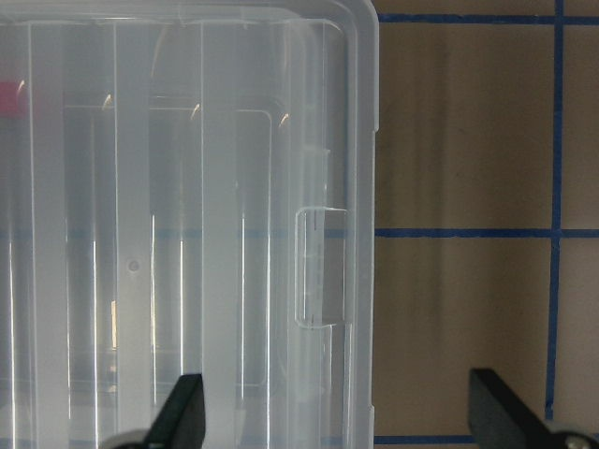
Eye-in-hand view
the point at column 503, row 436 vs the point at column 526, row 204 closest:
The point at column 503, row 436
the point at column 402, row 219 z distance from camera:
48.4 centimetres
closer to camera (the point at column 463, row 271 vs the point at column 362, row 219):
The point at column 362, row 219
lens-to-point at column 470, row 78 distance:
47.9 centimetres
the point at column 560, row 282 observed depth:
49.0 centimetres
